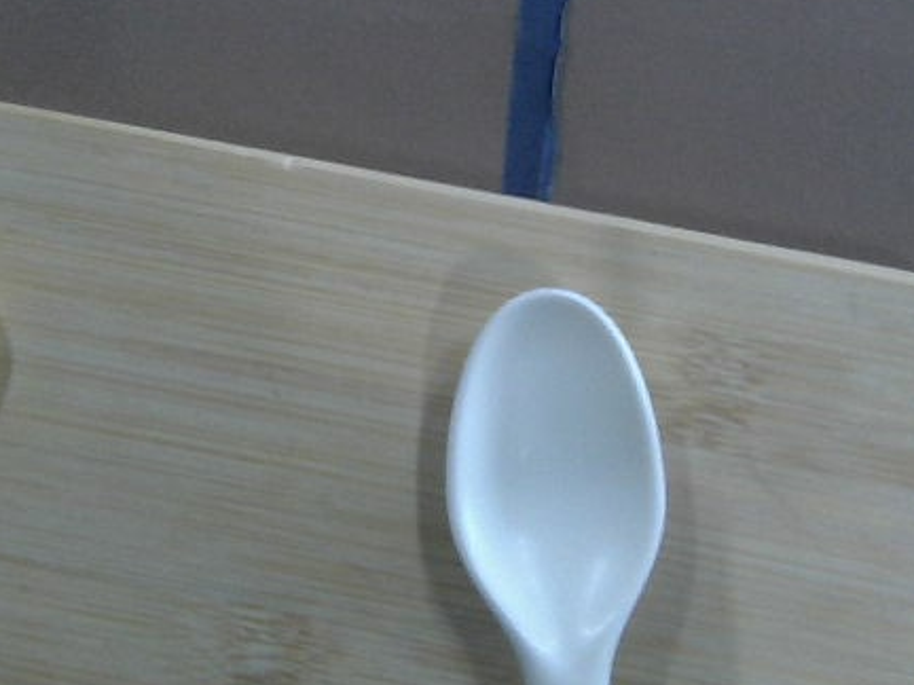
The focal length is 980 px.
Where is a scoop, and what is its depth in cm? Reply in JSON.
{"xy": [555, 438], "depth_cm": 15.4}
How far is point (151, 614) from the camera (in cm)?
15.8
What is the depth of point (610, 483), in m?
0.152
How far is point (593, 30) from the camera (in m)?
0.181
